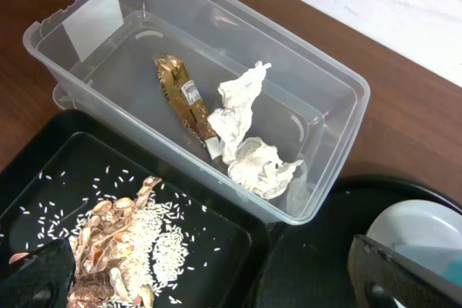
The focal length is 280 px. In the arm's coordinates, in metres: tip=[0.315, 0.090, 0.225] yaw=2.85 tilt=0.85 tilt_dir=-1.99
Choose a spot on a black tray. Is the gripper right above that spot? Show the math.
Black tray: pixel (76, 147)
Going straight down, the gripper lands at: (181, 261)
Error right in the picture ~ -0.131 m
Error up in the picture ~ 0.124 m
Picture right, in the arm's axes = (cos(yaw), sin(yaw)) = (cos(2.85), sin(2.85)) = (-0.958, 0.287)
Picture up, in the arm's axes = (-sin(yaw), cos(yaw)) = (-0.287, -0.958)
Move = error right * picture right + error up * picture up = -0.131 * (-0.958, 0.287) + 0.124 * (-0.287, -0.958) = (0.090, -0.156) m
Goal = tip + move = (0.315, 0.090) + (0.090, -0.156) = (0.405, -0.066) m
Distance to move = sqrt(0.090**2 + (-0.156)**2) = 0.180 m
Lined up (within 0.02 m)? 0.180 >= 0.02, so no
